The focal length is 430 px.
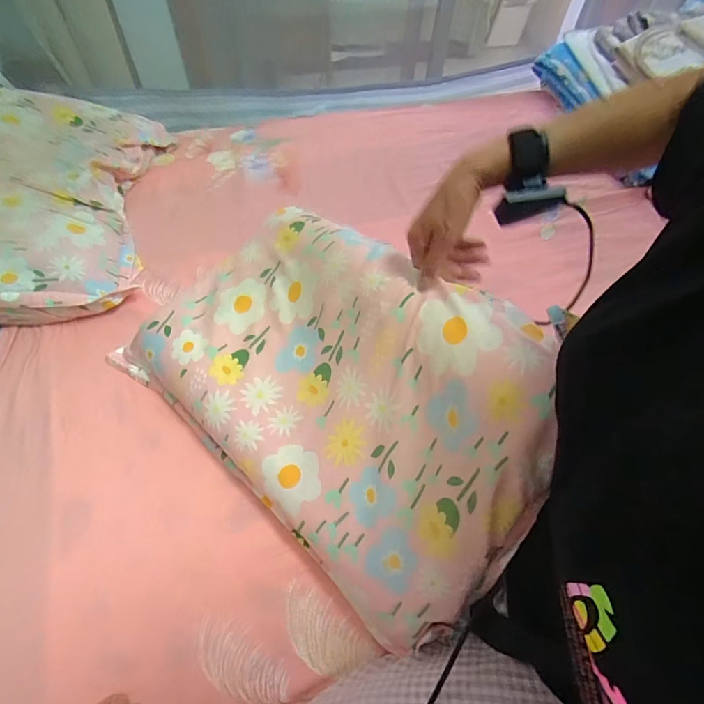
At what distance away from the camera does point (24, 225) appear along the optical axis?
27.92 inches

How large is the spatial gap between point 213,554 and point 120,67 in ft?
4.54

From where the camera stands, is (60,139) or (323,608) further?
(60,139)

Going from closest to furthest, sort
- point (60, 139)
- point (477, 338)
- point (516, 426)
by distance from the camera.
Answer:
point (516, 426)
point (477, 338)
point (60, 139)

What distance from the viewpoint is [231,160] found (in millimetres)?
1019

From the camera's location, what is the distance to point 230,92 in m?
1.12

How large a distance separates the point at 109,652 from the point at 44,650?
2.72 inches

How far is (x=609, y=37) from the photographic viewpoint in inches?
45.51

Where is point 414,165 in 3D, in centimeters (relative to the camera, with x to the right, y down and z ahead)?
(15.5, -46.2, 105.4)

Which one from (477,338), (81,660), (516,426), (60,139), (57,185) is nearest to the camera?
(516,426)

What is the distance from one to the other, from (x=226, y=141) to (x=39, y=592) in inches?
39.91

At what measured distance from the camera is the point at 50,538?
52.8 cm

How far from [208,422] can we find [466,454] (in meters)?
0.35

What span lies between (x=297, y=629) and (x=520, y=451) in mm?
347

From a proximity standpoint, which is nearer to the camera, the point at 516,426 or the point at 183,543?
the point at 516,426

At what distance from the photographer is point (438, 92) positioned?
1.27m

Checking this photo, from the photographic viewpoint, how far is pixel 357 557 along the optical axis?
0.48 m

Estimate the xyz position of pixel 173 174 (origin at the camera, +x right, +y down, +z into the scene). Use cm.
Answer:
(-41.8, -41.5, 99.5)

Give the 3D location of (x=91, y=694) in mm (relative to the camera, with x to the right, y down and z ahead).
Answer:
(-281, 370, 459)

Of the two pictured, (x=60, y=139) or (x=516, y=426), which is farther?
(x=60, y=139)

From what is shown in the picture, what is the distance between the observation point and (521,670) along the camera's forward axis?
39.9 centimetres

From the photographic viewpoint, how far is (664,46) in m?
1.04

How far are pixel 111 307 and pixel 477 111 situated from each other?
3.701 ft
